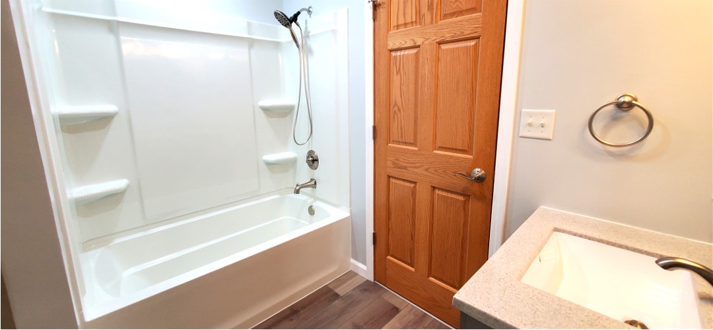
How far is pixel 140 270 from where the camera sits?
1.82 m

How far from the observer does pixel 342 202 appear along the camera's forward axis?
86.9 inches

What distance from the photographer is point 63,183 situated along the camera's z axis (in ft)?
3.93

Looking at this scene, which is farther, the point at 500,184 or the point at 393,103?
the point at 393,103

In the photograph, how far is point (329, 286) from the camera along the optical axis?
6.72 ft

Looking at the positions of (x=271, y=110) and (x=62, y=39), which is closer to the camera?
(x=62, y=39)

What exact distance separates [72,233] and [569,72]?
6.63 ft

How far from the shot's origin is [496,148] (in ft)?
4.37

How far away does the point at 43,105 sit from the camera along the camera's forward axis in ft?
3.27

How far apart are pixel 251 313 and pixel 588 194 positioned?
1748 millimetres

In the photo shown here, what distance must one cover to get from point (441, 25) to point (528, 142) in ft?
2.31

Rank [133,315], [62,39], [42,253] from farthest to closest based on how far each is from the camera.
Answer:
[62,39], [133,315], [42,253]

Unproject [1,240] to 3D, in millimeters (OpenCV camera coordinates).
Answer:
(-984, 210, 804)

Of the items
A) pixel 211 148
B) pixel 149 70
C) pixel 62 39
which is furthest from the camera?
pixel 211 148

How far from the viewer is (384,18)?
5.53 feet

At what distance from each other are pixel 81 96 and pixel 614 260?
8.31 feet

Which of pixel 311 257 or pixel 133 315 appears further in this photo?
pixel 311 257

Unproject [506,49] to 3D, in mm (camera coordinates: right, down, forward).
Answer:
(636, -490, 1233)

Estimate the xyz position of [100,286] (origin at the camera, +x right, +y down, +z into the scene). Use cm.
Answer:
(-135, 64, 153)

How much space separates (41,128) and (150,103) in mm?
1027

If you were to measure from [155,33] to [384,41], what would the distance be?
4.71 feet

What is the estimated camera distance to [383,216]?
1941 millimetres

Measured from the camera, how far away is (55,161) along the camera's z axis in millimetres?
1066
